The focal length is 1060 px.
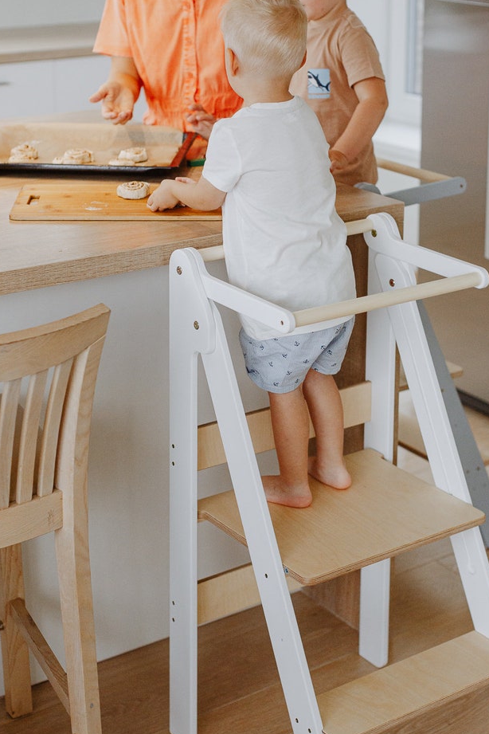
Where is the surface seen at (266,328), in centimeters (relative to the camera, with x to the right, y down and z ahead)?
(4, -6, 170)

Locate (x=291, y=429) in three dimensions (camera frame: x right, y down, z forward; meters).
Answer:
(0.08, 0.11, 1.82)

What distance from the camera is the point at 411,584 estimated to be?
2.40 meters

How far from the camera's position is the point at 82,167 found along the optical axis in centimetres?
207

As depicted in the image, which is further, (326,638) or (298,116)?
(326,638)

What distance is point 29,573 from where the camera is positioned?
1.99 meters

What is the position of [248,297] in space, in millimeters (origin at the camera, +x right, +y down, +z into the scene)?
(6, -100, 1537)

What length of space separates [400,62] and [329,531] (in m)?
2.66

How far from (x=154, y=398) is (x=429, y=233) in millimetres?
1471

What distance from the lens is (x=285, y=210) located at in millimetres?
1635

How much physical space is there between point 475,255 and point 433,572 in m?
1.02

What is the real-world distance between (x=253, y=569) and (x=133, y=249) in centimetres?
56

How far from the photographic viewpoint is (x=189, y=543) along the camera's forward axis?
1818mm

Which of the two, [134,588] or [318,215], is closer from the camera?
[318,215]

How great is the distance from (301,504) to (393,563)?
28.5 inches

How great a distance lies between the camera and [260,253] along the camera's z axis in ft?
5.43

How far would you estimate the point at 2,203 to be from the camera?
1982mm

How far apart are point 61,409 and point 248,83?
57 cm

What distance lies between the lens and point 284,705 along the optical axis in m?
2.03

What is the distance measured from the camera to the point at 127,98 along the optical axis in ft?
7.82

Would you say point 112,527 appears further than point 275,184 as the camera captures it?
Yes
